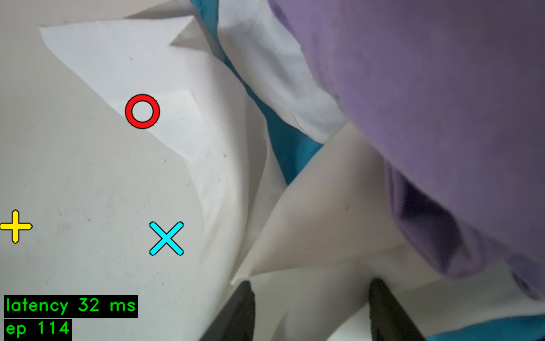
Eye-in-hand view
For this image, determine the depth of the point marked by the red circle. Along the camera's viewing axis, the point marked by the red circle is 162 mm out.
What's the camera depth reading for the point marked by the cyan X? The distance from the camera to the point marked by the cyan X comes out to 229 mm.
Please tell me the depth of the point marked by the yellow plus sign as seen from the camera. The camera is separated from the point marked by the yellow plus sign by 292 mm.
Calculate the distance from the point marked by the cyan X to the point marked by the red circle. The point marked by the cyan X and the point marked by the red circle sit about 110 mm from each other.
